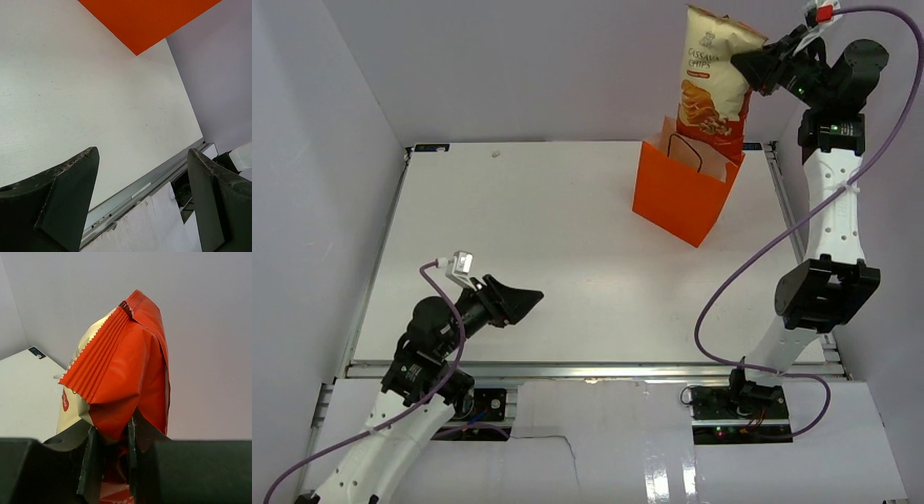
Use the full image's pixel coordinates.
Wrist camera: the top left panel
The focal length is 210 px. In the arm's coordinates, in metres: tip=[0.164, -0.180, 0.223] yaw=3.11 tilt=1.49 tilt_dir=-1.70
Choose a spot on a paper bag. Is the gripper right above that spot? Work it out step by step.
Paper bag: at (143, 21)
Spot straight below the gripper: (16, 196)
Error right in the image ≈ 0.109 m
Error up in the image ≈ 0.424 m
Image right, in the arm's axes = (cos(yaw), sin(yaw)) = (cos(3.11), sin(3.11)) = (-1.000, 0.032)
Image up, in the arm's axes = (-sin(yaw), cos(yaw)) = (-0.032, -1.000)
Move = error right × image right + error up × image up = 0.109 × (-1.000, 0.032) + 0.424 × (-0.032, -1.000) = (-0.123, -0.421) m
New position = tip + move = (0.164, -0.180) + (-0.123, -0.421) = (0.041, -0.601) m
Length of the move = √((-0.123)² + (-0.421)²) = 0.439 m
Lined up (within 0.02 m)? 0.439 ≥ 0.02, so no
